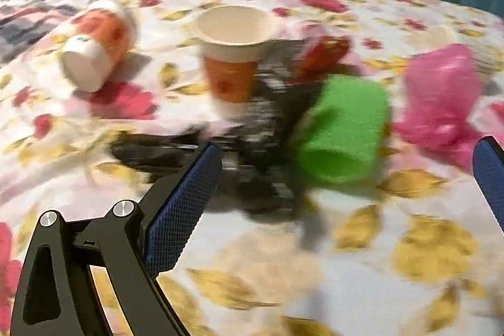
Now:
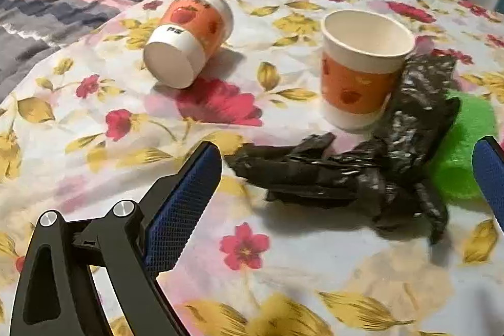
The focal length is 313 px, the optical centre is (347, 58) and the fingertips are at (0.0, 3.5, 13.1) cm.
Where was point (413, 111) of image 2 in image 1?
[269, 95]
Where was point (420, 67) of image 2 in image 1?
[274, 52]
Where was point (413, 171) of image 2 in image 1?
[271, 154]
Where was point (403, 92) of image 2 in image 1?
[257, 77]
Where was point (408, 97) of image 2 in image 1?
[262, 82]
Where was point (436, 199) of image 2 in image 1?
[290, 181]
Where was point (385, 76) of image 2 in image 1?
[249, 64]
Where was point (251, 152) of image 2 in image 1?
[127, 139]
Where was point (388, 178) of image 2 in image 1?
[246, 161]
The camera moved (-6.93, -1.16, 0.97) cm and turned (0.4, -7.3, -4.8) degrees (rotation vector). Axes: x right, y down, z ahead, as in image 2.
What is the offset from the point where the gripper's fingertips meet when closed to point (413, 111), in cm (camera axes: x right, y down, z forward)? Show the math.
Same point in image 1: (269, 95)
Lens distortion: small
Corrected for the turn = (269, 95) rotated by (-0.4, 7.3, 4.8) degrees = (307, 91)
Shift in x = 307 − 413 = -106 px
Pixels from centre = 307 − 347 = -40 px
Depth = (focal length × move right − pixels from centre × move ahead) / shift = (313 × (-6.93) − (-40) × 0.97) / (-106) = (-2169.09 − (-38.8)) / (-106) = -2130.29 / (-106) = 20.1 cm
Right of the camera = (x − centre x) × depth / focal length = (413 − 347) × 20.1 / 313 = 4.2 cm
Down from the camera = (y − centre y) × depth / focal length = (111 − 58) × 20.1 / 313 = 3.4 cm
Offset = (right, down, depth) − fingertips = (4.2, 3.4, 20.1) − (0.0, 3.5, 13.1) = (4.2, -0.1, 7.0) cm
Would closing now pinch that exact spot? no
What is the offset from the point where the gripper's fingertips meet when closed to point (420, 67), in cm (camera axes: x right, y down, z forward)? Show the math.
Same point in image 1: (274, 52)
Lens distortion: small
Corrected for the turn = (274, 52) rotated by (-0.4, 7.3, 4.8) degrees = (316, 50)
Shift in x = 316 − 420 = -104 px
Pixels from centre = 316 − 347 = -31 px
Depth = (focal length × move right − pixels from centre × move ahead) / shift = (313 × (-6.93) − (-31) × 0.97) / (-104) = (-2169.09 − (-30.07)) / (-104) = -2139.02 / (-104) = 20.6 cm
Right of the camera = (x − centre x) × depth / focal length = (420 − 347) × 20.6 / 313 = 4.8 cm
Down from the camera = (y − centre y) × depth / focal length = (67 − 58) × 20.6 / 313 = 0.6 cm
Offset = (right, down, depth) − fingertips = (4.8, 0.6, 20.6) − (0.0, 3.5, 13.1) = (4.8, -2.9, 7.5) cm
Would closing now pinch that exact spot? no
